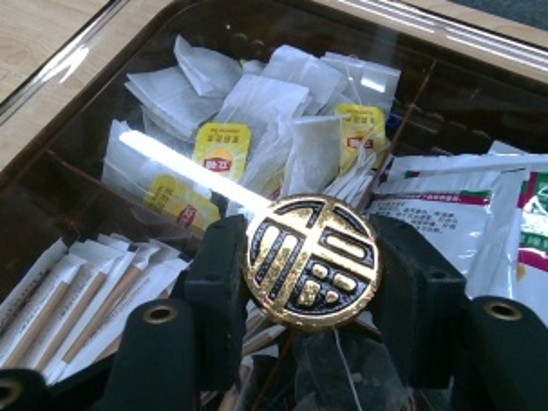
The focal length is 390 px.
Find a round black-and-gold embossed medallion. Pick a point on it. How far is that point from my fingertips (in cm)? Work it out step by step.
Where the fingertips would meet: pixel (303, 240), depth ≈ 11.2 cm
Round black-and-gold embossed medallion: pixel (311, 261), depth ≈ 8.9 cm
Ahead = object depth - fingertip depth = 8.9 - 11.2 = -2.3 cm
Right of the fingertips ≈ 0.0 cm
Down from the fingertips ≈ 0.4 cm
Total distance = sqrt(ahead^2 + right^2 + down^2) = sqrt((-2.3)^2 + 0.0^2 + 0.4^2) = 2.3 cm
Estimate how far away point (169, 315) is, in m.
0.069
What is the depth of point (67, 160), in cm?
16.8
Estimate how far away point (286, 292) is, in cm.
8.6
